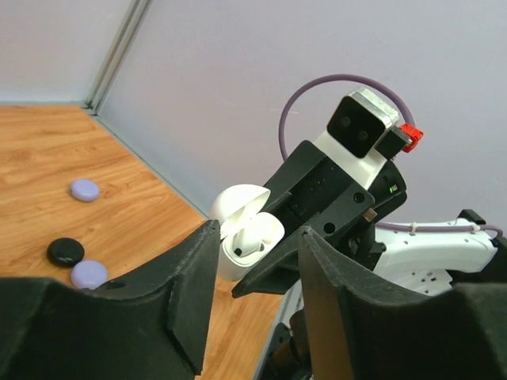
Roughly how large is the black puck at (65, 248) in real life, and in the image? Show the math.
Physical size: about 4.5 cm
Edge pixels: (65, 237), (65, 267)
Size in the image = 267 - 237 = 30 px
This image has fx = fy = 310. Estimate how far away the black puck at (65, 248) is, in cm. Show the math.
Distance from the camera = focal length * physical size / size in the image = 310 * 4.5 / 30 = 46.5 cm
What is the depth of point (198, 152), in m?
0.833
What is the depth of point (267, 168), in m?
0.791
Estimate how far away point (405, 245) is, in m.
0.376
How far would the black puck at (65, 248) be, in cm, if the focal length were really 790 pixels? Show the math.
Distance from the camera = focal length * physical size / size in the image = 790 * 4.5 / 30 = 118.5 cm
